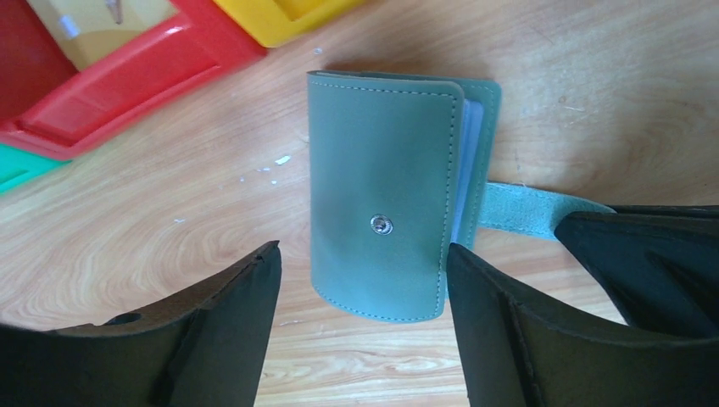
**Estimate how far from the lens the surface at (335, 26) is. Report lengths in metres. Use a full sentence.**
The camera is separated from the surface at (335, 26) by 0.152 m.

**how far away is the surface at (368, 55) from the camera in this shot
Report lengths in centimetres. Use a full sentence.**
The range from the camera to the surface at (368, 55) is 15.4 cm.

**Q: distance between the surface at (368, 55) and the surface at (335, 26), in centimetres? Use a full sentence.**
A string stretched from the surface at (368, 55) to the surface at (335, 26) would measure 1.8 cm.

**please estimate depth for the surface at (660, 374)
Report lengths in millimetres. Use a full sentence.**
From where the picture was taken, the surface at (660, 374) is about 46 mm away.

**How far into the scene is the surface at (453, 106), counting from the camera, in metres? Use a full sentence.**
In camera coordinates, the surface at (453, 106) has a depth of 0.118 m.

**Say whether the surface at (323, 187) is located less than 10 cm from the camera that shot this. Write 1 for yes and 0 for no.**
0

